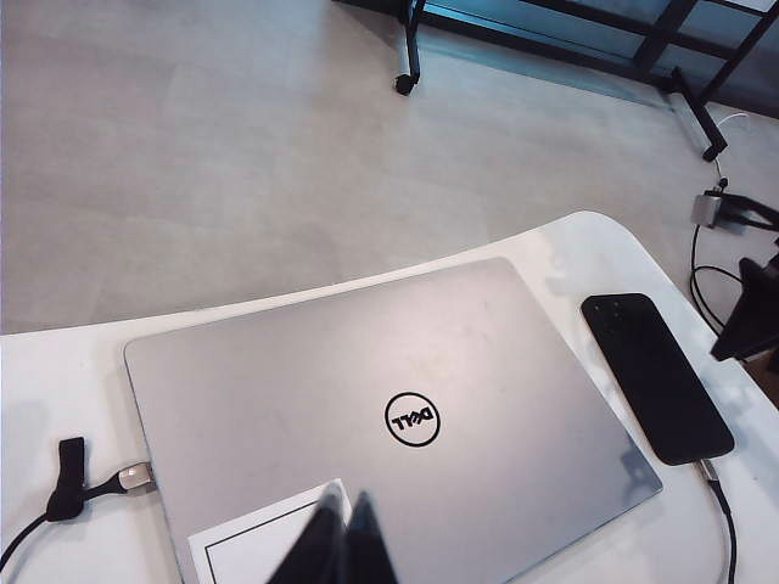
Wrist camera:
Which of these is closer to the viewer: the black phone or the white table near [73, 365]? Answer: The white table
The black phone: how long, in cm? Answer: 16.1 cm
